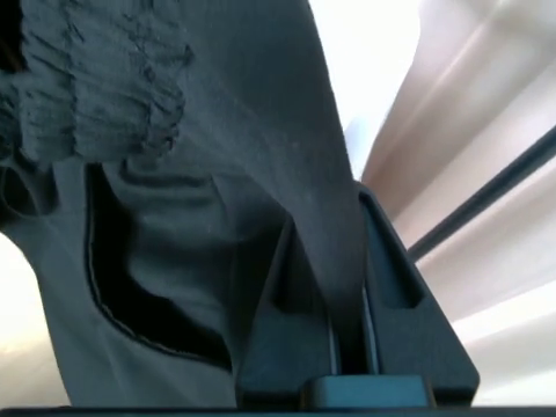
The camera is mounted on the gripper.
### Work out how much farther pixel (473, 172) lies from the camera than pixel (528, 165) does. Roughly is fine. Say it as you would aloud.
two hundred seventy-eight millimetres

### Distance of pixel (500, 309) from the lens? Roughly is fine. Say it as you would aloud.
seven hundred thirty-two millimetres

### Find the depth of pixel (447, 284). Roughly is fine. Say it as you would aloud.
eight hundred three millimetres

### Along the viewing direction, how far away is pixel (46, 374)? Roughly is fine. Say it as you would aloud.
one thousand thirteen millimetres

### Work out how far pixel (532, 393) is from the camera's viewpoint. Roughly is fine. Say it as you would aloud.
seven hundred thirty-two millimetres

### How far into the scene is pixel (407, 213), counting from the camera? Roughly is fine. Say it as you would aloud.
seven hundred seventy-eight millimetres

### How far apart, point to point, are pixel (500, 309) and pixel (473, 172)? Roughly is fine. Say it as you would aloud.
three hundred twenty-eight millimetres

